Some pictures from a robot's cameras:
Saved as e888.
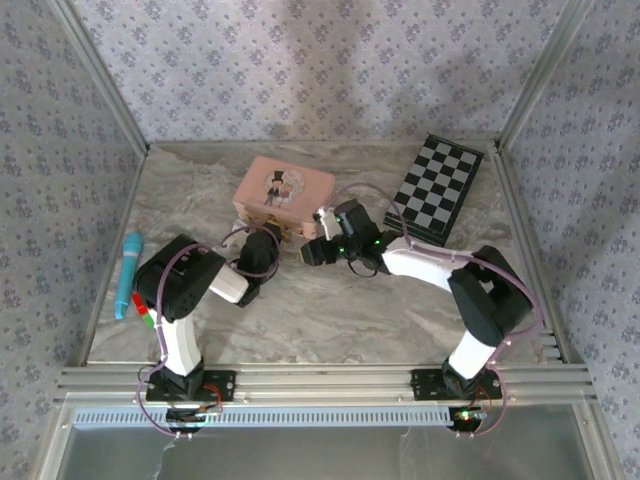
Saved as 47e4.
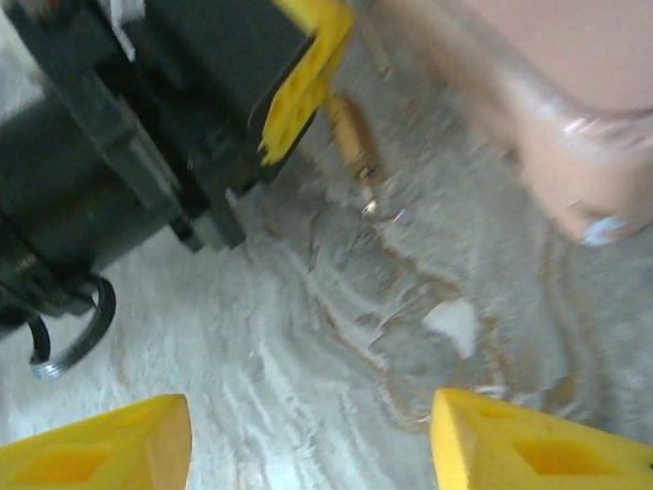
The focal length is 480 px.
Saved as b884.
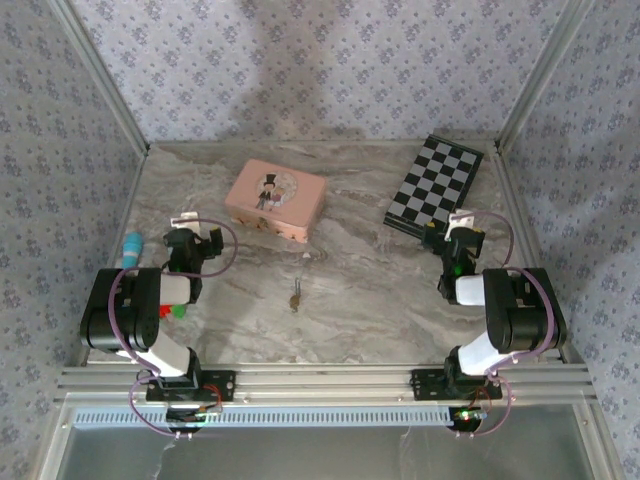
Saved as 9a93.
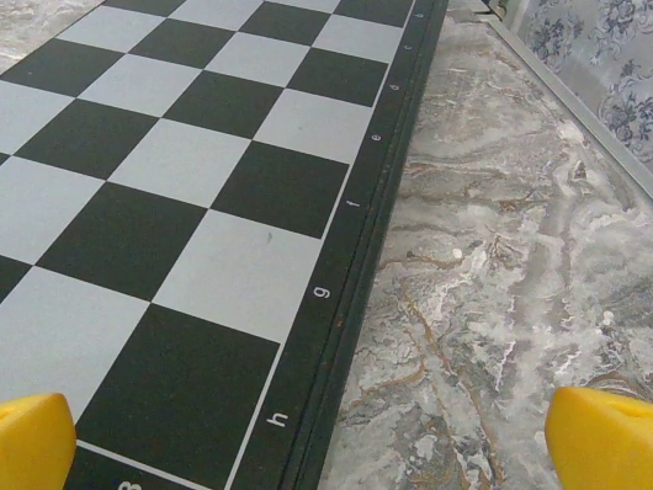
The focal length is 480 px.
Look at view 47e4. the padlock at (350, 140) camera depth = 16.8 cm
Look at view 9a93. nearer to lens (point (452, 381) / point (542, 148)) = Point (452, 381)
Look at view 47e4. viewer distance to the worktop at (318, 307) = 20.7 cm
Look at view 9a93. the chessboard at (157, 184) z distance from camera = 16.8 cm
